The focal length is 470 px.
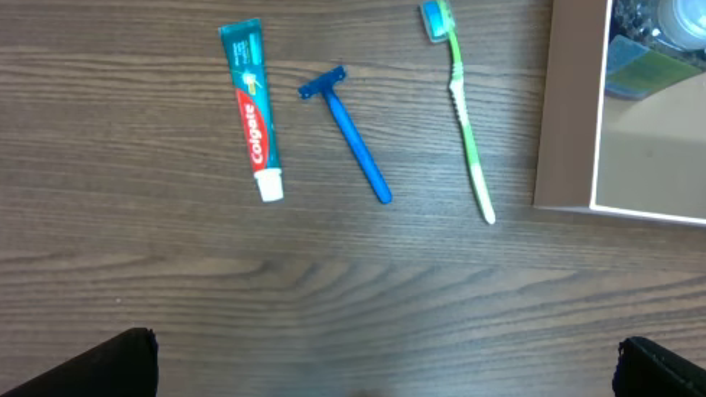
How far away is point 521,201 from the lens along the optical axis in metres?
0.370

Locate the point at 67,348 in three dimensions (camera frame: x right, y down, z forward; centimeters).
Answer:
(-22.3, 11.8, 38.6)

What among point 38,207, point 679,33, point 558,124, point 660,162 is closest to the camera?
point 679,33

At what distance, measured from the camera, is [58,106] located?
392mm

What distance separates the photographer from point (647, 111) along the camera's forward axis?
1.198 feet

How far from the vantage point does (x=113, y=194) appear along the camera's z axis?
0.387 m

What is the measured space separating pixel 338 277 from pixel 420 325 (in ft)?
0.247

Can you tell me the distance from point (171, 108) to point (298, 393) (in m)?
0.248

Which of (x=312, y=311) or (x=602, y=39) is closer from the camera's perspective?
(x=602, y=39)

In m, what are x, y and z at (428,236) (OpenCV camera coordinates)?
(0.060, 0.030, 0.373)

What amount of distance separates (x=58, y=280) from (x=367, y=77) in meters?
0.293

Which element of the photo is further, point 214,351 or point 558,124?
point 214,351

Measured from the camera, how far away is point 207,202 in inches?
15.08

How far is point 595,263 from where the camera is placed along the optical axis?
1.197ft

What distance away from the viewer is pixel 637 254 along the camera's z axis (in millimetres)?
363

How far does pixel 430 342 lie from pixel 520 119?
194mm

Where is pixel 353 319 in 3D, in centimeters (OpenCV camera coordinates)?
(0.1, 9.6, 37.4)

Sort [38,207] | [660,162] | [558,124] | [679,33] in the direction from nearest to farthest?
[679,33], [558,124], [660,162], [38,207]

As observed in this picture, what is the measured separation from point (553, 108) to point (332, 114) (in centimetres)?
16.8

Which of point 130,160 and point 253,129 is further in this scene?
point 130,160

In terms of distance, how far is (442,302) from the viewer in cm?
37.1

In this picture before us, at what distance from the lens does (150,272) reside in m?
0.384

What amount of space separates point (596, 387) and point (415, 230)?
0.193 metres
